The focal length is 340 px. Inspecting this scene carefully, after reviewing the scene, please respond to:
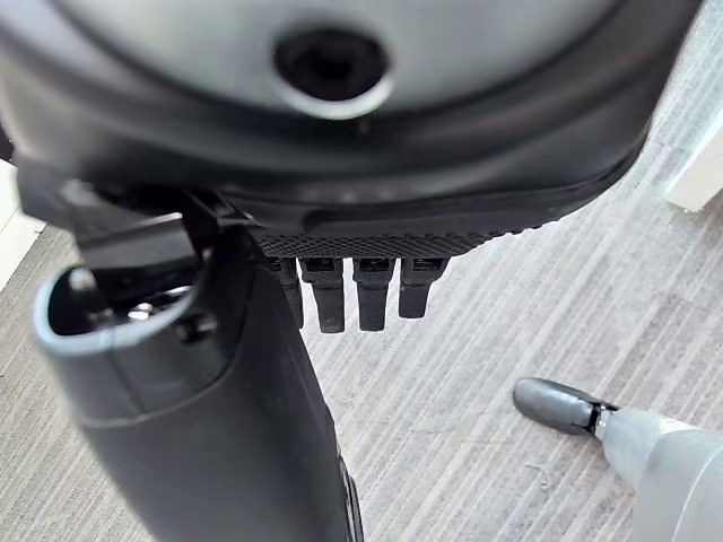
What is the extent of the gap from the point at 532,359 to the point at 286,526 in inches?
23.72

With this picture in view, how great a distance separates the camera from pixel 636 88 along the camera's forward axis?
0.172 ft

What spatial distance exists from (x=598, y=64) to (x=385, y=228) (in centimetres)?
4.2

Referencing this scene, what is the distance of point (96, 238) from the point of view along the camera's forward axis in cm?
4.9

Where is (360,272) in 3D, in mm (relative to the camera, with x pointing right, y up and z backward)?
(0, 4, -140)

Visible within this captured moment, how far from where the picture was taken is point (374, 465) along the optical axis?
0.654 m

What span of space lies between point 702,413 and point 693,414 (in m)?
0.012

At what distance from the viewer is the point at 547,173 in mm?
62

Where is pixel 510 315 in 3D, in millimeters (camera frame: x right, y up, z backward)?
(264, -59, -602)

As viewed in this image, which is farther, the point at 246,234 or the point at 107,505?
the point at 107,505

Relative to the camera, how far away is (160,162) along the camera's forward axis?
49 millimetres

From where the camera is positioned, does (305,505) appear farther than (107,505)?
No

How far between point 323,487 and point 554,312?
0.606 meters

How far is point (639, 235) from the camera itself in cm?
55.8

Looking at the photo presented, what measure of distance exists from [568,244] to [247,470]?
661mm

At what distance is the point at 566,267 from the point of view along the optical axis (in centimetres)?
58.5

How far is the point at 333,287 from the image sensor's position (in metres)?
0.148

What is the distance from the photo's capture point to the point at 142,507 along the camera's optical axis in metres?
0.054

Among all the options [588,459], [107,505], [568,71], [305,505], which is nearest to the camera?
[568,71]

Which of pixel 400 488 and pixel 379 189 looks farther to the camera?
pixel 400 488

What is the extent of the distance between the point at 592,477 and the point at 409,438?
28.9 cm

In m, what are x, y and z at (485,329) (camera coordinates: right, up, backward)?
(0.224, -0.084, -0.614)

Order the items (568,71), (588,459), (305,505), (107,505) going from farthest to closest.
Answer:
1. (107,505)
2. (588,459)
3. (305,505)
4. (568,71)
